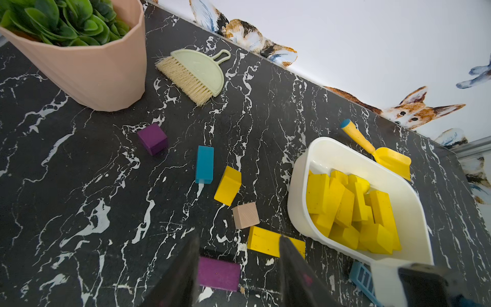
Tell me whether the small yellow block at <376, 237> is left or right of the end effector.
Right
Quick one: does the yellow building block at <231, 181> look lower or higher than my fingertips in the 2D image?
Higher
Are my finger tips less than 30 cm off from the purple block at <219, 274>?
Yes
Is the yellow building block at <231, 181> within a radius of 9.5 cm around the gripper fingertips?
No
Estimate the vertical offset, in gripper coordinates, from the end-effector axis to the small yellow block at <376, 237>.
14.4 cm down
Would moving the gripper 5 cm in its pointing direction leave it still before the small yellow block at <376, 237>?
Yes
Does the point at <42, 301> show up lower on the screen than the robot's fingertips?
Yes
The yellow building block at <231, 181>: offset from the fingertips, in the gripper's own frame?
1.4 cm to the left, 6.9 cm down and 14.8 cm forward
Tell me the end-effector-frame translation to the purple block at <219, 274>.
2.7 cm to the left, 14.4 cm down and 6.6 cm forward
